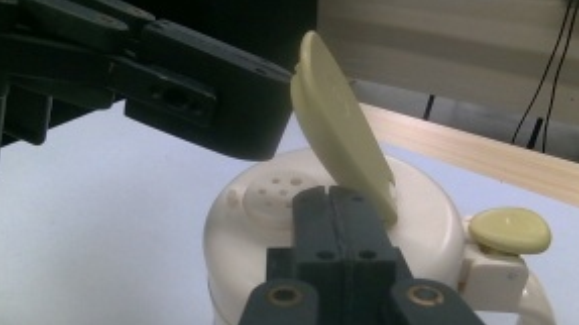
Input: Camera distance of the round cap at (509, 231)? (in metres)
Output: Approx. 0.124 metres.
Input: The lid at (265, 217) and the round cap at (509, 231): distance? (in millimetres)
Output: Approx. 70 millimetres.
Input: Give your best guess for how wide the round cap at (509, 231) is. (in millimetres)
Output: Approx. 22 millimetres.
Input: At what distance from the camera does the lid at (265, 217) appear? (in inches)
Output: Approx. 4.3 inches.
